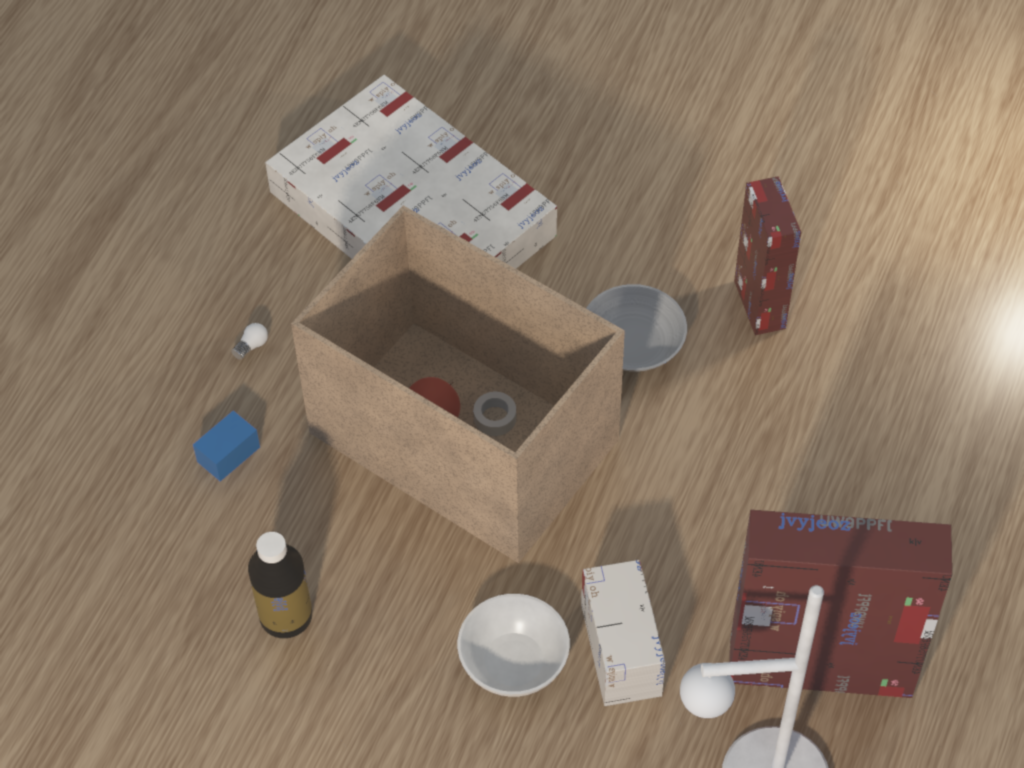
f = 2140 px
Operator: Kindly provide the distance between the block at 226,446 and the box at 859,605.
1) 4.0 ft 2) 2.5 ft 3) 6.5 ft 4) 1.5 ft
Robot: 2
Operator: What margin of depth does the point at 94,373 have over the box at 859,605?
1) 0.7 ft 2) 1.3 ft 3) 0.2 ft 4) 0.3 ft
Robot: 2
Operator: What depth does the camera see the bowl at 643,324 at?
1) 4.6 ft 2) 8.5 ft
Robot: 2
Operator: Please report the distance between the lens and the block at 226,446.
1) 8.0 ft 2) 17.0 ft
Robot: 1
